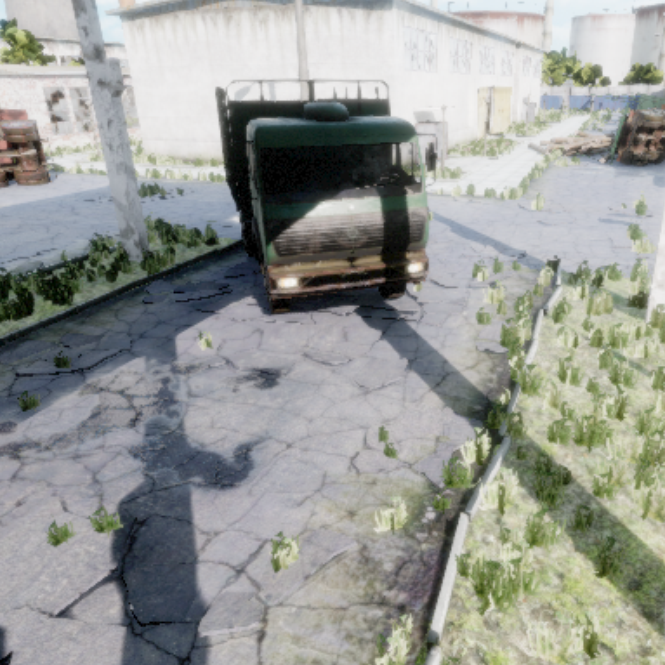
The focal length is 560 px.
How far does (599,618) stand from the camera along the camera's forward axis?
4384 millimetres

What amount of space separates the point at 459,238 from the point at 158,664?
533 inches

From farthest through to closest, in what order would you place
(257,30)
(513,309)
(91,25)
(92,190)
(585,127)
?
(585,127), (257,30), (92,190), (91,25), (513,309)

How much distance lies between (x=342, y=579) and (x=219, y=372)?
474cm

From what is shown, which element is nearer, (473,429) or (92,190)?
(473,429)

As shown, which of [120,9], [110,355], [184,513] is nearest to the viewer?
[184,513]

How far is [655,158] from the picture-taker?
28283mm

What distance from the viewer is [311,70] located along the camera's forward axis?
92.8 ft

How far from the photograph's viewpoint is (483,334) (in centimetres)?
991

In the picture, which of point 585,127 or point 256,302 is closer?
point 256,302

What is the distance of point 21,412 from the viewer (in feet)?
28.6

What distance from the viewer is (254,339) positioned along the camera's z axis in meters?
10.5

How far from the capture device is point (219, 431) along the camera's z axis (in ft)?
25.7

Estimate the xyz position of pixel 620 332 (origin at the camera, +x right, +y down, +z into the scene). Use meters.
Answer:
(5.02, 0.00, 9.04)

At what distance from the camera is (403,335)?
10.2 meters

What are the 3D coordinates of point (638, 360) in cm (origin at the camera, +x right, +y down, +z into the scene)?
(511, 47, 865)

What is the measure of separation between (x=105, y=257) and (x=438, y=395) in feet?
36.6

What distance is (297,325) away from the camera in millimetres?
10745

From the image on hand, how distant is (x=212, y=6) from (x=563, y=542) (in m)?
31.9

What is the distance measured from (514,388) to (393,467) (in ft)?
8.58

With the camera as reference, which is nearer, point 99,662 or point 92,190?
point 99,662

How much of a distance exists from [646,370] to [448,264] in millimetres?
6362

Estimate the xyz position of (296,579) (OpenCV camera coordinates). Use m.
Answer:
(-0.30, 2.28, 5.38)
